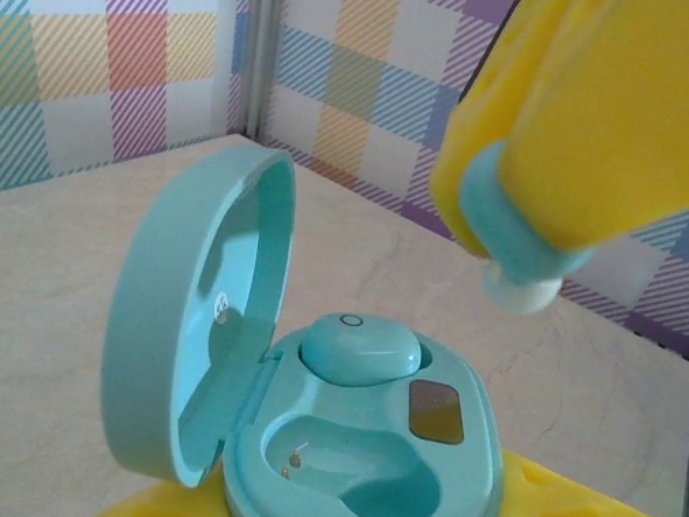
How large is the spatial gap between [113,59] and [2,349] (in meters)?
0.399

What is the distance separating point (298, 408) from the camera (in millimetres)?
79

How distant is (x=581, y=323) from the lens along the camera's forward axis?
1.981ft

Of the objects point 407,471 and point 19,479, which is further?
point 19,479

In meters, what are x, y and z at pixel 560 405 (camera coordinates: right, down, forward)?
(0.199, 0.136, 0.479)

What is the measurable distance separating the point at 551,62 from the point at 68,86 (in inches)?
26.50

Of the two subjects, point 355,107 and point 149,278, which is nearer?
point 149,278

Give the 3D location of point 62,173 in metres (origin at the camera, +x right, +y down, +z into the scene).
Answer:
(-0.342, -0.102, 0.663)

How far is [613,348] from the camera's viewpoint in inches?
22.70

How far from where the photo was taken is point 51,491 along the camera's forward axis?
32.0cm

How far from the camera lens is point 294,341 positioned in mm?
97

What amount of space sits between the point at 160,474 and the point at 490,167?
5.7 cm

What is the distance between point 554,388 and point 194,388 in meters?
0.484

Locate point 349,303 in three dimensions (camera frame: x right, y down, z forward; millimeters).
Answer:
(6, 46, 544)

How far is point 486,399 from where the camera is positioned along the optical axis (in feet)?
0.293

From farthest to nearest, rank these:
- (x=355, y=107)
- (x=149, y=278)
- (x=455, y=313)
1. (x=355, y=107)
2. (x=455, y=313)
3. (x=149, y=278)

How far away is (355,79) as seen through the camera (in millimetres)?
795

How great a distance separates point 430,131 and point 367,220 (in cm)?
16.5

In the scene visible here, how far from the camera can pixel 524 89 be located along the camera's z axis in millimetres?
84

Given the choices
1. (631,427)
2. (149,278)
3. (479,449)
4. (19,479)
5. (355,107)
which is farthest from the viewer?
(355,107)

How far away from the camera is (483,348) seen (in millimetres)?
527

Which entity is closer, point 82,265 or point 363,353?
point 363,353

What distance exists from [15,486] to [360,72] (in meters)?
0.657
